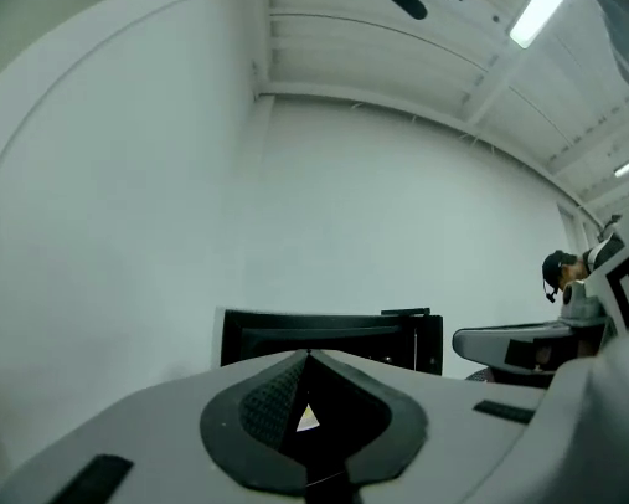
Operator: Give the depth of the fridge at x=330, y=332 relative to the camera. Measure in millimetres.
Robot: 257 millimetres
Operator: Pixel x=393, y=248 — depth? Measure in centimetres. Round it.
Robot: 111 centimetres
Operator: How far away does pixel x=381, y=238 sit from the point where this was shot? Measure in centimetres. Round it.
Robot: 111 centimetres
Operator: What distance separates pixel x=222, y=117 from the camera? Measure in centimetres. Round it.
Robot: 80 centimetres
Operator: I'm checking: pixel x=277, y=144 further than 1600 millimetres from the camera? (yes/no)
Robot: no
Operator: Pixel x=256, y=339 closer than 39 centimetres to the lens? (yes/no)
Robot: yes
